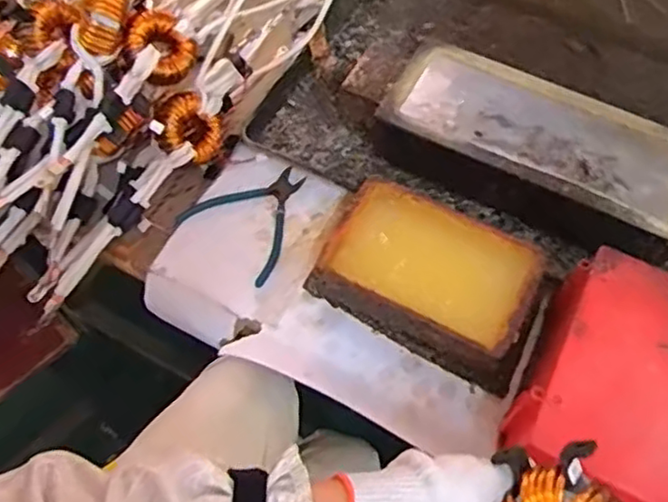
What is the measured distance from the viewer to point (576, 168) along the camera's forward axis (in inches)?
27.03

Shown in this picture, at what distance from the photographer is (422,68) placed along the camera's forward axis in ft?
2.47

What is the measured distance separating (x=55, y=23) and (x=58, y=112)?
11.4 cm

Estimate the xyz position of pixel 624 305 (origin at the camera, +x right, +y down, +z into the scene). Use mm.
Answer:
(256, 48, 577)

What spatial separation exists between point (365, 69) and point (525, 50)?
10.20 inches

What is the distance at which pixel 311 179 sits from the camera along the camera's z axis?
77.7 cm

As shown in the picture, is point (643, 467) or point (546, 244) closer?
point (643, 467)

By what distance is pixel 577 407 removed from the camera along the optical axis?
1.699 ft

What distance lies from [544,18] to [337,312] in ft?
1.80

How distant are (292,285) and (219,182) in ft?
0.54

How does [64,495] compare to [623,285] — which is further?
[623,285]

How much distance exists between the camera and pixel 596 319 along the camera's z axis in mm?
566

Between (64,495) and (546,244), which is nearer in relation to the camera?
(64,495)

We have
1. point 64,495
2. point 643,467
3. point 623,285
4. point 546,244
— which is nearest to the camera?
point 64,495

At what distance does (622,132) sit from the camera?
0.72m

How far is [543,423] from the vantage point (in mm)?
520

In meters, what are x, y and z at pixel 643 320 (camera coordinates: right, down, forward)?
(0.270, 0.061, 0.571)

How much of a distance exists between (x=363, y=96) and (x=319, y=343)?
285 mm

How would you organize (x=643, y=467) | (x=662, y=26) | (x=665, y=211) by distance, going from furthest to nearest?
(x=662, y=26)
(x=665, y=211)
(x=643, y=467)

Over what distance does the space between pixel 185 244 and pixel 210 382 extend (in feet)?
0.52

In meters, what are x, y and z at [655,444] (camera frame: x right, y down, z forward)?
(0.249, 0.150, 0.506)

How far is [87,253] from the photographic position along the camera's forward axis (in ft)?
2.33

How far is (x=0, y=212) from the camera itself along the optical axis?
2.343 feet
